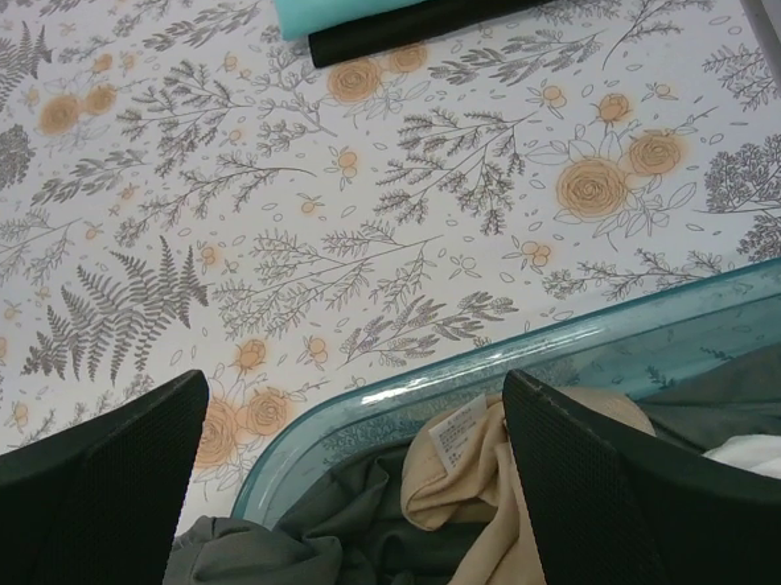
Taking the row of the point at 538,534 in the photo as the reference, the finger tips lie above it.
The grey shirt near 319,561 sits 0.092 m from the gripper's fingertips.
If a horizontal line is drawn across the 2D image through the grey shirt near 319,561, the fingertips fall above it.
